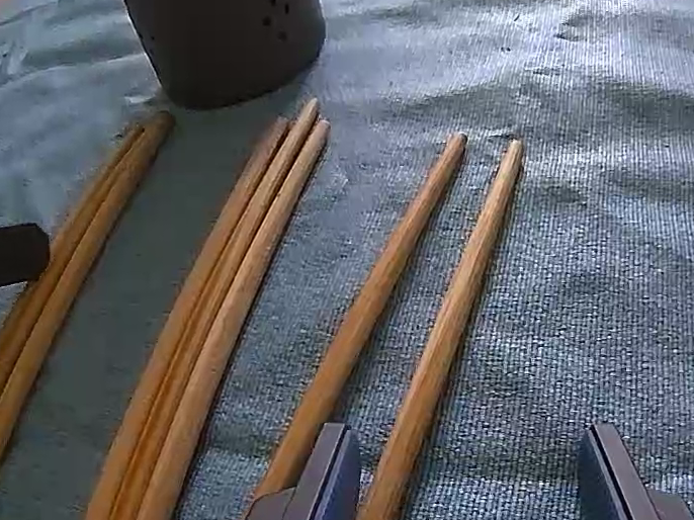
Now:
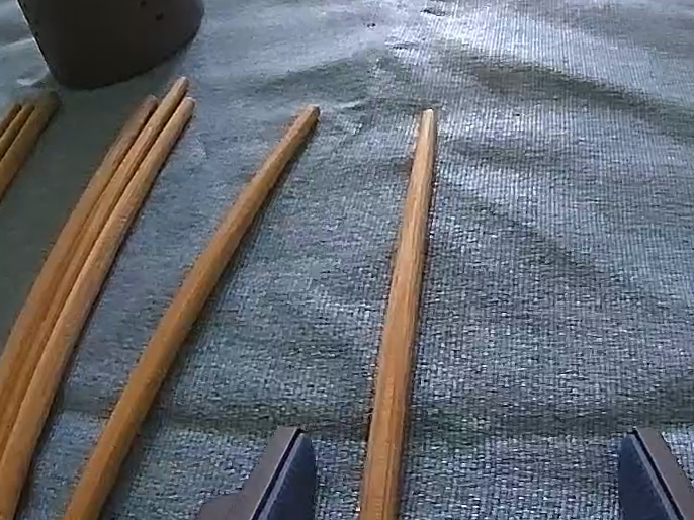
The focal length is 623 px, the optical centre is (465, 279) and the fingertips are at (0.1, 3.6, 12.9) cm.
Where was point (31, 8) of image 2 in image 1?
[145, 23]
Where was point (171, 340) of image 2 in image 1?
[337, 378]
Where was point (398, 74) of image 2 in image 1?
[542, 101]
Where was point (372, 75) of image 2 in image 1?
[516, 101]
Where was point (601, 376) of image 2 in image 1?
out of view
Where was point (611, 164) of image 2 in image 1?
out of view
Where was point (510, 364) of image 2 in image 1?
[686, 402]
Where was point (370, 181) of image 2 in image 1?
[529, 212]
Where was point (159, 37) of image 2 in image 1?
[282, 57]
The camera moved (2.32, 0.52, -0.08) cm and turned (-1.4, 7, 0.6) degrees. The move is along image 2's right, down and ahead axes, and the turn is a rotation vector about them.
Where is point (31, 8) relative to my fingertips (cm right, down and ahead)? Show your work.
Match in image 1: (145, 23)
Lens distortion: too large to triangulate
Depth ≈ 17.8 cm
Right of the camera ≈ -16.6 cm
Down from the camera ≈ -10.3 cm
From the fingertips = (right, down, depth) − fingertips = (-16.6, -10.3, 17.8) − (0.1, 3.6, 12.9) = (-16.7, -13.9, 4.9) cm
Between the fingers? no
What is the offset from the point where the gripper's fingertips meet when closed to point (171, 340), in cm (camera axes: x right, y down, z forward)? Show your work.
Match in image 1: (337, 378)
Lens distortion: too large to triangulate
Depth ≈ 13.7 cm
Right of the camera ≈ -7.1 cm
Down from the camera ≈ 1.5 cm
From the fingertips = (right, down, depth) − fingertips = (-7.1, 1.5, 13.7) − (0.1, 3.6, 12.9) = (-7.2, -2.1, 0.8) cm
Between the fingers? no
